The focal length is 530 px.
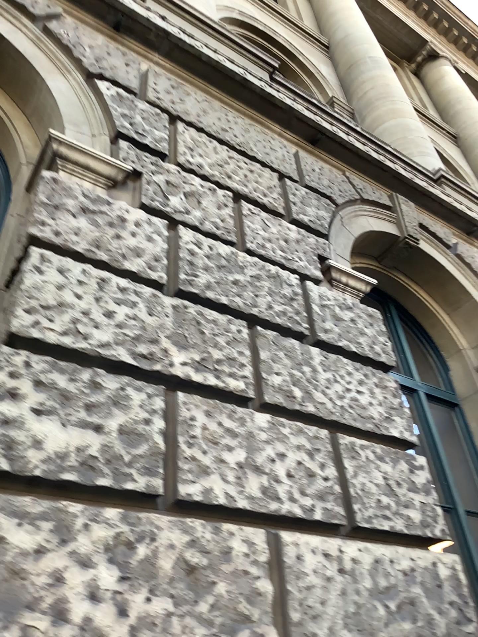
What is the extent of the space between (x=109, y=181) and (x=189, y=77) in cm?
163

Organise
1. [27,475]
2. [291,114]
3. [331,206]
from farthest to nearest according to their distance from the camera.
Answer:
[291,114] → [331,206] → [27,475]

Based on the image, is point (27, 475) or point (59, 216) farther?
point (59, 216)

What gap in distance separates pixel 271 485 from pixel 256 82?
3.35 m

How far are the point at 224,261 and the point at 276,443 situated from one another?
3.41 feet

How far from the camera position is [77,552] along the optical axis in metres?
1.59

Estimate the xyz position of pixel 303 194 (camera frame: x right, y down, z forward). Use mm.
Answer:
(486, -871, 3902)

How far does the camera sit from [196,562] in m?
1.81

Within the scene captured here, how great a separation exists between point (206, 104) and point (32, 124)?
51.8 inches

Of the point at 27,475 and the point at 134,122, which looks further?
the point at 134,122

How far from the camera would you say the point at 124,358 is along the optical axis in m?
2.12

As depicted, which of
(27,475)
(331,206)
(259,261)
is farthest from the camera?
(331,206)

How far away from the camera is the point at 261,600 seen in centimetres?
187

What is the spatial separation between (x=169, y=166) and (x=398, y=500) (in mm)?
2203

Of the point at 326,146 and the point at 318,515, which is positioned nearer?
the point at 318,515

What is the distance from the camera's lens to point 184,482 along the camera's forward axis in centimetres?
198

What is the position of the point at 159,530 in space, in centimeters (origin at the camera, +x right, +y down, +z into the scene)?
(-27, 74, 179)

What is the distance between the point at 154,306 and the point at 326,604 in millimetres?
1394

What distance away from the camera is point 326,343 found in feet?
9.78

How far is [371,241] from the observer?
4.70m

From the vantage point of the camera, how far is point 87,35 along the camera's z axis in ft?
11.2

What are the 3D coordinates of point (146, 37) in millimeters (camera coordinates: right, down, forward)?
(-652, -1969, 3791)

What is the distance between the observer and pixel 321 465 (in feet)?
7.93
